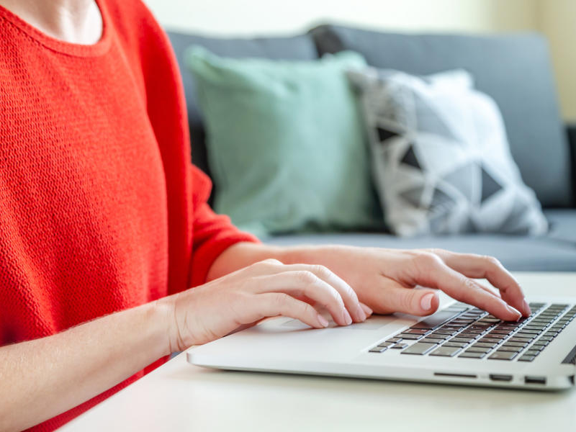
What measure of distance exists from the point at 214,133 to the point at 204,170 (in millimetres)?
109

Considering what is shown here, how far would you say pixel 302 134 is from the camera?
1.78m

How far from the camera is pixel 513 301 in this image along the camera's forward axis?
684mm

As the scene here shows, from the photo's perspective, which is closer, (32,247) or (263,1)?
(32,247)

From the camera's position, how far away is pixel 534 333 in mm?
578

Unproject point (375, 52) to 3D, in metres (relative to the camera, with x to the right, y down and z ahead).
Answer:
(0.26, -0.49, 2.20)

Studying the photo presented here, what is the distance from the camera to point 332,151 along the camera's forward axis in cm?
183

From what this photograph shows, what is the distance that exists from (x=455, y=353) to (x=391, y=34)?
74.9 inches

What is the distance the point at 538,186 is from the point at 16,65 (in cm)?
191

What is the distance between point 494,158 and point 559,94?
1.56 m

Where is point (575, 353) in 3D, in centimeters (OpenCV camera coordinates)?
(20, 9, 51)

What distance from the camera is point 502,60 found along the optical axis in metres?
2.41

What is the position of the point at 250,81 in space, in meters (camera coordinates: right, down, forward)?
(-0.09, -0.33, 1.78)

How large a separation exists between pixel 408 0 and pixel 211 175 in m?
1.46

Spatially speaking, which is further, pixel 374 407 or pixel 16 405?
pixel 16 405

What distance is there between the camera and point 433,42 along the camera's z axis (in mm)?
2315

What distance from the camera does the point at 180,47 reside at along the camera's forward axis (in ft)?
6.10

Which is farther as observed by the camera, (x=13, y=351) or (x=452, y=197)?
(x=452, y=197)

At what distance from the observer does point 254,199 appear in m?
1.74

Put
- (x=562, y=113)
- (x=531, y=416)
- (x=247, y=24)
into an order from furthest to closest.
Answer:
(x=562, y=113), (x=247, y=24), (x=531, y=416)

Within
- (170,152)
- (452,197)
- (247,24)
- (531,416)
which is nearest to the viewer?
(531,416)

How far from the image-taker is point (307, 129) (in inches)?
70.6

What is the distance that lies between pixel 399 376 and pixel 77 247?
1.43ft
